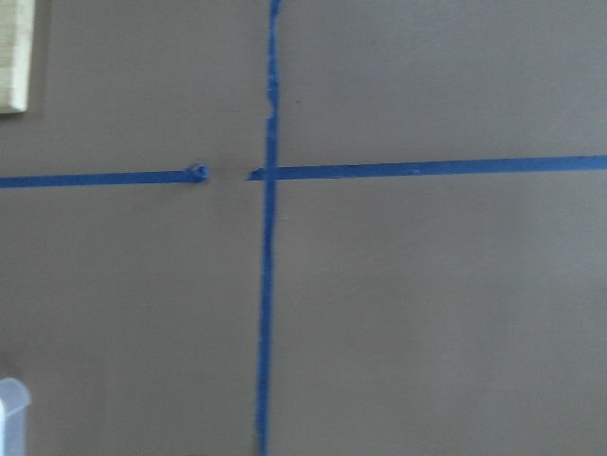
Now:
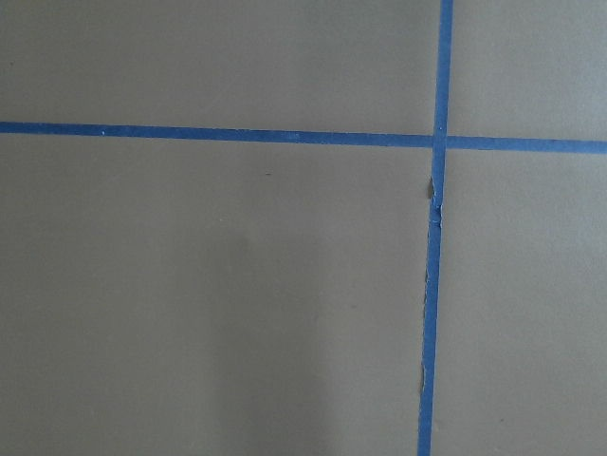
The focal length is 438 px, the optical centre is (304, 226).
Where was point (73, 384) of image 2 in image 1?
out of view
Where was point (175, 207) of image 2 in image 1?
[516, 253]
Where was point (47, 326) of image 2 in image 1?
[364, 400]
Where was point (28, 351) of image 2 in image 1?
[343, 431]
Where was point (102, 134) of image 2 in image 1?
[416, 173]
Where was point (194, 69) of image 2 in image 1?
[526, 90]
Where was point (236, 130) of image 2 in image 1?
[588, 157]
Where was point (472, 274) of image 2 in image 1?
out of view
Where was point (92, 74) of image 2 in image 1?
[397, 106]
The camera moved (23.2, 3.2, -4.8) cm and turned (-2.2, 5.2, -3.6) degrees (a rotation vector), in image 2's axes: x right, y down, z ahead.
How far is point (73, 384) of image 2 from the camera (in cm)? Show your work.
Match in image 1: out of view, so can't triangulate
Depth ≈ 38.1 cm
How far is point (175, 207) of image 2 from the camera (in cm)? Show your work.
Match in image 1: (516, 253)
Lens distortion: small
Without the rotation = (516, 253) rotated by (2.2, -5.2, 3.6) degrees = (467, 247)
Parallax in x = 467 - 175 = 292 px
Pixels from centre = 467 - 304 = 163 px
Depth = (focal length * move right - pixels from centre * move ahead) / parallax = (438 * 23.2 - 163 * (-4.8)) / 292 = (10161.6 - (-782.4)) / 292 = 10944 / 292 = 37.5 cm
